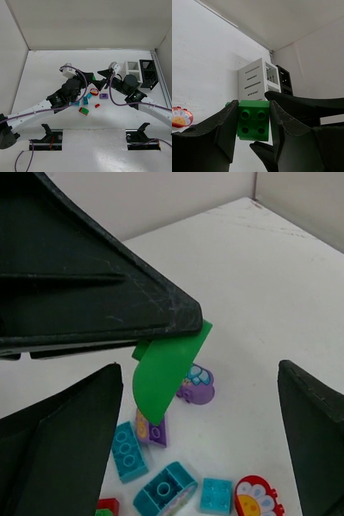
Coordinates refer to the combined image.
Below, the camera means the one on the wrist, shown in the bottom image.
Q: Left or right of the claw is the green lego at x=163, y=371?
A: left
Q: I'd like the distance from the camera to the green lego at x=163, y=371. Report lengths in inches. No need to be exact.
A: 5 in
